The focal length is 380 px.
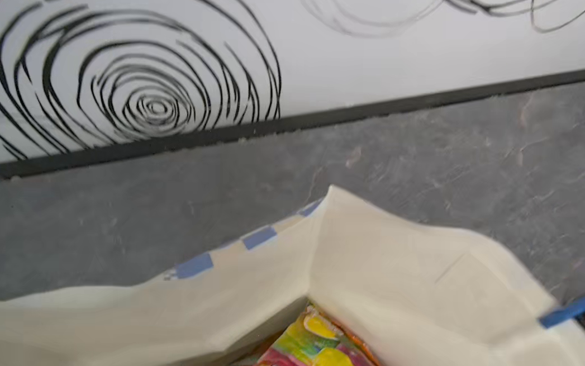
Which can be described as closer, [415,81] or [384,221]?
[384,221]

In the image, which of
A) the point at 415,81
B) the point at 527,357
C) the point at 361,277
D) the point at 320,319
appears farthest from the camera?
the point at 415,81

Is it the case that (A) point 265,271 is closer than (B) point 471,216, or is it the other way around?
(A) point 265,271

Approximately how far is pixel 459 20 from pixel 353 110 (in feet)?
0.58

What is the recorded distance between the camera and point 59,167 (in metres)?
0.51

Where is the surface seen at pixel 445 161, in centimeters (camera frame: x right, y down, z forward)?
(20.8, -2.7, 47.9)

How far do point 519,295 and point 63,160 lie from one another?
0.53m

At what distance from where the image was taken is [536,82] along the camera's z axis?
56.2 centimetres

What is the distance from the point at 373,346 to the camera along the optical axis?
0.26 metres

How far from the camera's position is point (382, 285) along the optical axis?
20.1cm

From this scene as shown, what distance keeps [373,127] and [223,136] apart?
19.6 cm

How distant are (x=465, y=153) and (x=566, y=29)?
254 mm

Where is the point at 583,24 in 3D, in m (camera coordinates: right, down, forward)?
(0.440, -0.227, 0.516)

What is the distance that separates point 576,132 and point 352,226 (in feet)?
1.70

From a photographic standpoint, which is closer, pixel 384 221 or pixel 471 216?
pixel 384 221

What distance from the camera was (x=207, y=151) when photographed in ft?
1.64

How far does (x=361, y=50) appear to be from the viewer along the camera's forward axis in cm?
49.8

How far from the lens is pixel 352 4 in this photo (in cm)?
45.1

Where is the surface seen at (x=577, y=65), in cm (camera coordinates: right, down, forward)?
(48.7, -19.2, 57.8)

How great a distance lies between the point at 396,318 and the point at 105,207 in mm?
366

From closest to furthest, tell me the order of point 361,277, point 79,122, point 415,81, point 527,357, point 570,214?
1. point 527,357
2. point 361,277
3. point 570,214
4. point 79,122
5. point 415,81

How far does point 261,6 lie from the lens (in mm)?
442

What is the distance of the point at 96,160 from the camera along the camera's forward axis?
51.3cm
